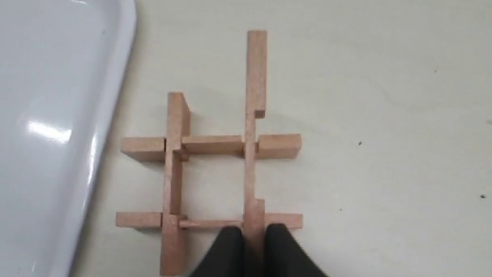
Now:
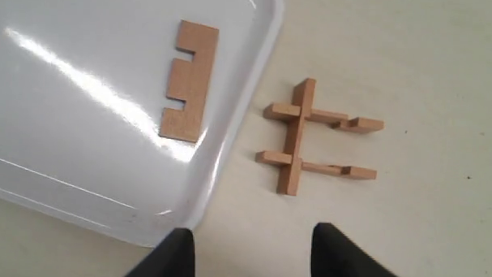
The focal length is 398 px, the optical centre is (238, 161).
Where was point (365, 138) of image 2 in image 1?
[295, 164]
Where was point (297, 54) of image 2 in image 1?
[174, 65]
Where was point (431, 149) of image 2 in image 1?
[407, 162]
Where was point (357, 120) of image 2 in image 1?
[259, 140]
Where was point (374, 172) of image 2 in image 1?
[299, 217]
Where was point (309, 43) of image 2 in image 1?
[190, 47]
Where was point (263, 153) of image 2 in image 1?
[117, 219]
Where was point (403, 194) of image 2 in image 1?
[373, 240]
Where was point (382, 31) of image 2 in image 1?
[297, 8]
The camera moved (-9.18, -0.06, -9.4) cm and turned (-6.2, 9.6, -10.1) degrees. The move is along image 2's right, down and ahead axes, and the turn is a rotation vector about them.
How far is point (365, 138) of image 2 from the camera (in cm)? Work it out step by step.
Same point in image 1: (295, 164)
Lens distortion: small
With the camera's turn undone = (295, 164) rotated by (6.2, -9.6, 10.1) degrees = (231, 125)
Disparity in x = 231 - 365 = -134 px
Pixels from centre = 231 - 238 = -7 px
Depth = (focal length × move right - pixels from centre × move ahead) / disparity = (398 × (-9.18) - (-7) × (-9.4)) / (-134) = (-3653.64 - 65.8) / (-134) = -3719.44 / (-134) = 27.8 cm
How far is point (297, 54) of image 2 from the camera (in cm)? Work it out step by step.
Same point in image 1: (174, 65)
Lens distortion: small
With the camera's turn undone = (174, 65) rotated by (6.2, -9.6, 10.1) degrees = (123, -3)
Disparity in x = 123 - 297 = -174 px
Pixels from centre = 123 - 238 = -115 px
Depth = (focal length × move right - pixels from centre × move ahead) / disparity = (398 × (-9.18) - (-115) × (-9.4)) / (-174) = (-3653.64 - 1081) / (-174) = -4734.64 / (-174) = 27.2 cm
